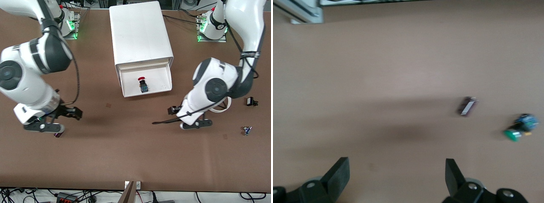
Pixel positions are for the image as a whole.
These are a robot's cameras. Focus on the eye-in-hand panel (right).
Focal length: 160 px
How much further along its pointing direction must the tool tip go to reach the level of the green-capped button located at (518,128) (millimeters)?
Answer:
260 mm
Distance the end effector must still advance to draw level with the dark little cylinder located at (467,106) (millimeters)?
Answer:
267 mm
Give the two-axis move, ignoring depth, that centers the gripper on the dark little cylinder located at (467,106). (in millimeters)
Answer:
165 mm to the right and 19 mm up
How far does the green-capped button located at (518,128) sit to either side of the jaws (millimeters)?
Answer:
302 mm to the right
